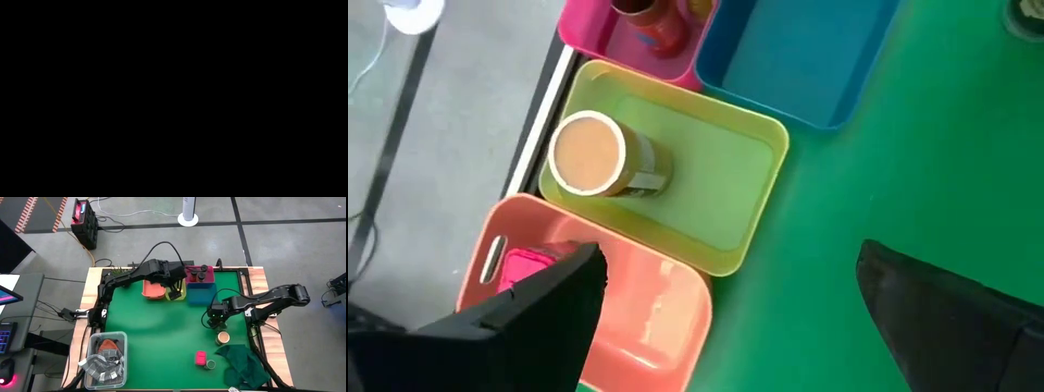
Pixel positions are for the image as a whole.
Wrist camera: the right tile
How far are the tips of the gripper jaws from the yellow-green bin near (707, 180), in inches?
8.9 in
